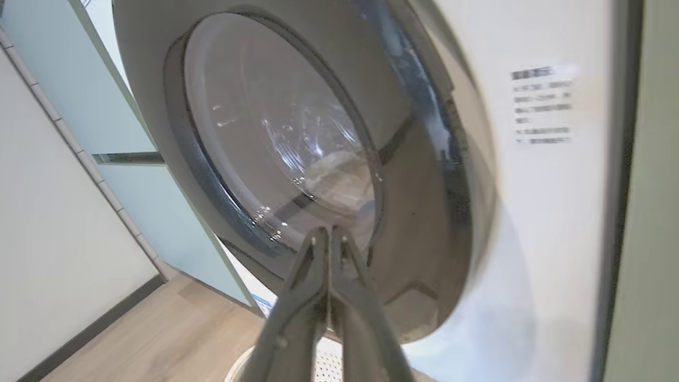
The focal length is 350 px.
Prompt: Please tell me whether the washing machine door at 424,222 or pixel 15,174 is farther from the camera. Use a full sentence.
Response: Between the washing machine door at 424,222 and pixel 15,174, the more distant from the lens is pixel 15,174.

